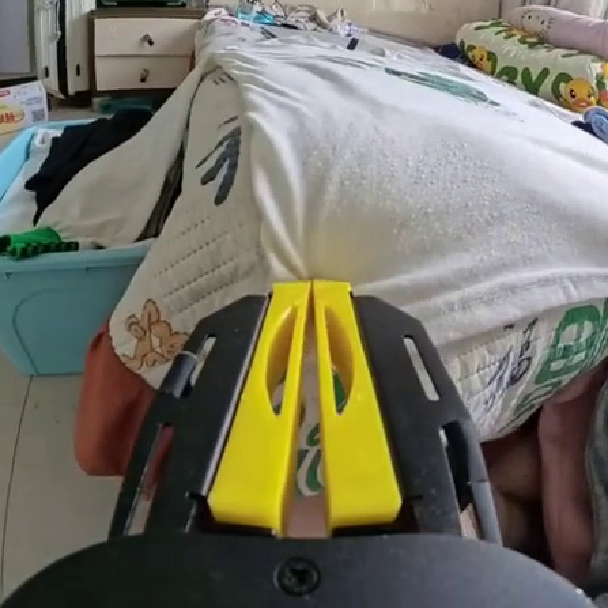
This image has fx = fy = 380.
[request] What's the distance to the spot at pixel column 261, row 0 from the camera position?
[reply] About 216.9 cm.
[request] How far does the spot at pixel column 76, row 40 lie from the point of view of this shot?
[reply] That's 192.1 cm.
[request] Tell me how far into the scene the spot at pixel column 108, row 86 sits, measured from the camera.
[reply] Somewhere near 214.3 cm.
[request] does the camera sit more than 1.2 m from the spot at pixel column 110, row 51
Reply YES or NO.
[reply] YES.
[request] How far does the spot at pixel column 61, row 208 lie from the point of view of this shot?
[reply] The spot at pixel column 61, row 208 sits about 65.9 cm away.
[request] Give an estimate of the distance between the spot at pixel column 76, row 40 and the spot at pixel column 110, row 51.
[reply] About 29.7 cm, straight-line.
